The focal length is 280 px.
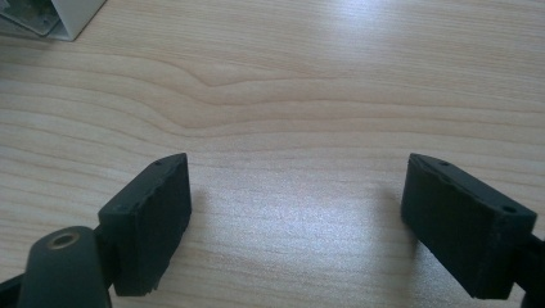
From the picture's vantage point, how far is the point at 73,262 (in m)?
0.052

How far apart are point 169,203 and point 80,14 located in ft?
0.457

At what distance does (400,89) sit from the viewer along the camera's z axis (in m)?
0.136

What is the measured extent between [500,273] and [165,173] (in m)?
0.084

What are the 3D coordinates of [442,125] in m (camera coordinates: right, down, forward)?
(0.077, -0.013, 0.126)

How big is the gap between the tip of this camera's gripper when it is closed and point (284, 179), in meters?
0.006

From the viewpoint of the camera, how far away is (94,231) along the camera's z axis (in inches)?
2.50

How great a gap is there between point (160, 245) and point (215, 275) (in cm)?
3.3

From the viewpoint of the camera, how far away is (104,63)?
0.469 ft

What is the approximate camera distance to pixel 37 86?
13.6cm

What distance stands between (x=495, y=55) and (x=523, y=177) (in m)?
0.070

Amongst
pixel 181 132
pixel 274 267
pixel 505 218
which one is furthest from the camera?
pixel 181 132

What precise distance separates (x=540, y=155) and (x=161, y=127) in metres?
0.165

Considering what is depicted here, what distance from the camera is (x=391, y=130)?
0.409 feet

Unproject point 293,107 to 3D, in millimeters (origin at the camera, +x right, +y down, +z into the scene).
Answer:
(10, -22, 130)

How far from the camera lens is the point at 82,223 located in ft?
0.345

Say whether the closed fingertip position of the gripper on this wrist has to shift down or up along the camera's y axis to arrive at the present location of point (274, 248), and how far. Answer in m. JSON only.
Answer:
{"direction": "down", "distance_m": 0.028}

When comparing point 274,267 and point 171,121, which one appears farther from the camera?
point 171,121

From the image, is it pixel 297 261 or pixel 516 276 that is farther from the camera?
pixel 297 261

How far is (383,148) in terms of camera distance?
0.395 ft

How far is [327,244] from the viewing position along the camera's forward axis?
0.102 m

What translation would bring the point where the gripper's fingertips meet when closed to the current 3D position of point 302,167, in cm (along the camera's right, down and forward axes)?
(0.4, -0.1, 0.4)

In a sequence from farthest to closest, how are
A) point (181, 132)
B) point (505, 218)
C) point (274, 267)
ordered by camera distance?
point (181, 132), point (274, 267), point (505, 218)

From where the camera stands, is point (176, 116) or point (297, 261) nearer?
point (297, 261)

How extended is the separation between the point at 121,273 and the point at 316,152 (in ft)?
0.271

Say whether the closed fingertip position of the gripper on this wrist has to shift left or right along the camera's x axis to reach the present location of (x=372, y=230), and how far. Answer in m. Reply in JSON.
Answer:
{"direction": "right", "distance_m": 0.029}

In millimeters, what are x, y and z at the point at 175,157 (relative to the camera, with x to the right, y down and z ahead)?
(-30, 1, 86)
